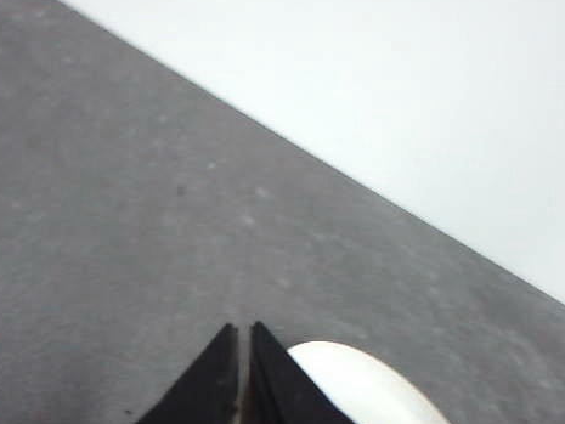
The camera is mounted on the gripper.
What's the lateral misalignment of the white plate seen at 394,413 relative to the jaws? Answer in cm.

11.6 cm right

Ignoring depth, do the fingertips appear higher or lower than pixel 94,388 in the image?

higher

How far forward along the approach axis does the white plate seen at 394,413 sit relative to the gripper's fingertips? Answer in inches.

9.6 in

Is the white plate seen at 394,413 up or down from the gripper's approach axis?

down

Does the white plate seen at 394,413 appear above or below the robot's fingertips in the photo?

below

